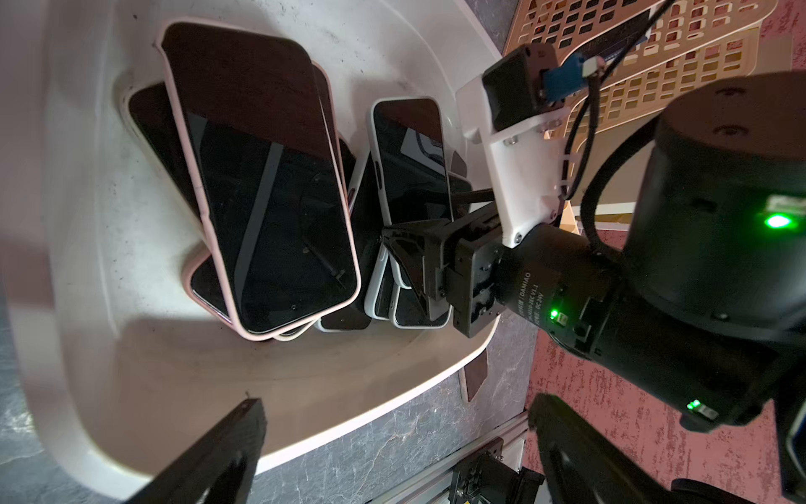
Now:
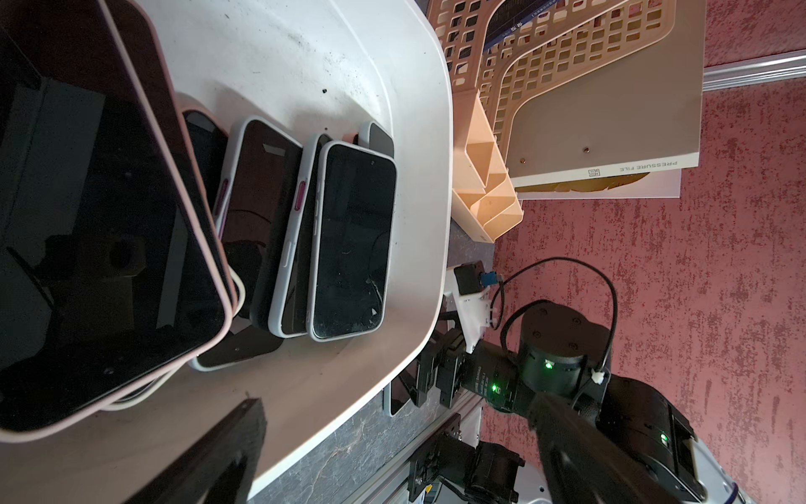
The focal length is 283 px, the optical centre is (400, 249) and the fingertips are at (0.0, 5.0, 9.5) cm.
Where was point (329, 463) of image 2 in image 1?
[388, 445]
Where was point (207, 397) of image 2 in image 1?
[317, 355]
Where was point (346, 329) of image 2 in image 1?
[419, 321]
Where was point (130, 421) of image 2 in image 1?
[272, 358]
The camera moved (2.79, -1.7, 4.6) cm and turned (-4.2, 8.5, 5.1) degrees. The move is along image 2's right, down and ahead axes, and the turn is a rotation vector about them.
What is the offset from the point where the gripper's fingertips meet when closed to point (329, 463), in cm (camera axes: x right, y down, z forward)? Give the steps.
In image 1: (388, 445)
Lens distortion: small
Without the rotation = (388, 445) rotated by (4.2, -8.5, -5.1) degrees = (363, 420)
Parallax in y = 420 - 463 = -43 px
Pixels from centre = 420 - 249 = 171 px
Depth = (focal length * move down - pixels from centre * move ahead) / parallax = (283 * (-1.7) - 171 * 4.6) / (-43) = (-481.1 - 786.6) / (-43) = -1267.7 / (-43) = 29.5 cm
Right of the camera ≈ -7.4 cm
Down from the camera ≈ 20.9 cm
Offset = (right, down, depth) - fingertips = (-7.4, 20.9, 29.5) - (0.0, 5.0, 9.5) = (-7.4, 15.9, 20.0) cm
Is that point where the fingertips would close? no
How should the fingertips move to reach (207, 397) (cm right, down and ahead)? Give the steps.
In image 1: (317, 355)
Lens distortion: small
Without the rotation = (317, 355) rotated by (4.2, -8.5, -5.1) degrees = (281, 346)
Parallax in x = 281 - 207 = 74 px
Pixels from centre = 281 - 400 = -119 px
Depth = (focal length * move right - pixels from centre * move ahead) / parallax = (283 * 2.79 - (-119) * 4.6) / 74 = (789.57 - (-547.4)) / 74 = 1336.97 / 74 = 18.1 cm
Right of the camera ≈ -12.4 cm
Down from the camera ≈ 8.9 cm
Offset = (right, down, depth) - fingertips = (-12.4, 8.9, 18.1) - (0.0, 5.0, 9.5) = (-12.4, 3.9, 8.6) cm
Is that point where the fingertips would close? no
